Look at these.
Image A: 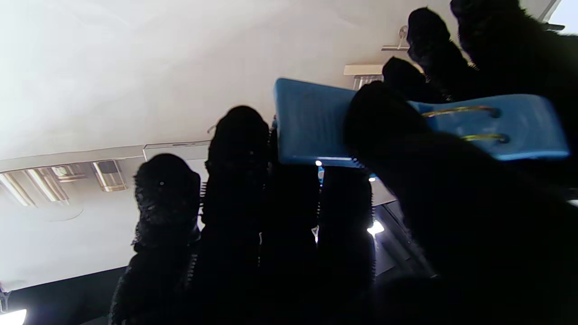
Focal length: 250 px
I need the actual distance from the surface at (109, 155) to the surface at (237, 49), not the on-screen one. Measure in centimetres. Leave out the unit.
40.6
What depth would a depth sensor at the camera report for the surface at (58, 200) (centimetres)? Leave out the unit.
63.3
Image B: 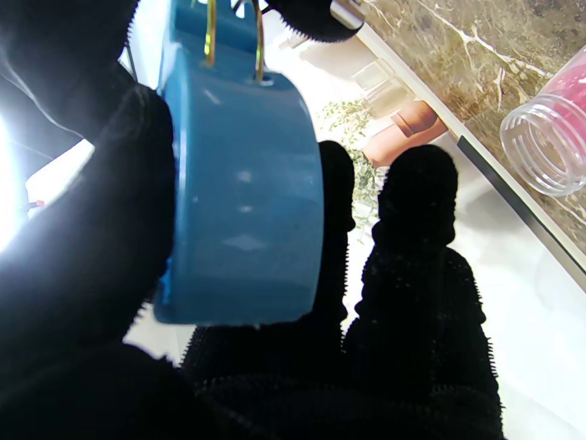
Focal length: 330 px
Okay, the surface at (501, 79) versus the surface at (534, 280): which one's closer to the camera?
surface at (501, 79)
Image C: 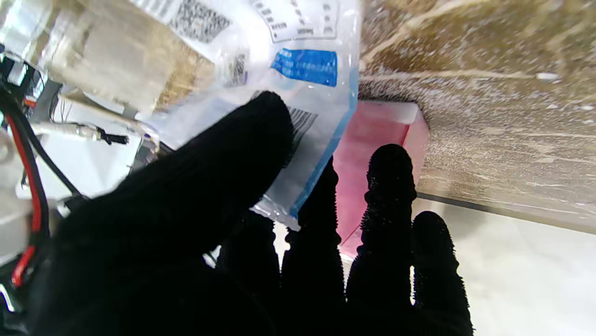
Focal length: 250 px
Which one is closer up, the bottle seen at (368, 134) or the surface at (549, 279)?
bottle seen at (368, 134)
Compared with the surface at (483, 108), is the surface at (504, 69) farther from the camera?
no
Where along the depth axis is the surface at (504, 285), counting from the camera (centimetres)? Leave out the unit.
44.9
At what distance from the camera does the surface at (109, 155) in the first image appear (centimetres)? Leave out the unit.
60.7
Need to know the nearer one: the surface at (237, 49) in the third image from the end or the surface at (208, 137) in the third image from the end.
surface at (237, 49) in the third image from the end
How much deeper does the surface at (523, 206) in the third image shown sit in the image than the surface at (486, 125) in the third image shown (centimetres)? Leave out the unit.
18.1
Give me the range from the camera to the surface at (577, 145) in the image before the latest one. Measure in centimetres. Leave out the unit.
14.7
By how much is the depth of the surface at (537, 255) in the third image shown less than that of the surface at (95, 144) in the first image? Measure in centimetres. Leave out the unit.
16.0
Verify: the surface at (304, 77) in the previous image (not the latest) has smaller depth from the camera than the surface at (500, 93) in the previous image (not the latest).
no
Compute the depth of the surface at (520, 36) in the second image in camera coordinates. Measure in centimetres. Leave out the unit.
32.2
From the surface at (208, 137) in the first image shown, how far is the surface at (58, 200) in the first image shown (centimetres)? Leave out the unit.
41.5
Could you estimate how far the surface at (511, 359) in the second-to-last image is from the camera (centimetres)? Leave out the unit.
50.4
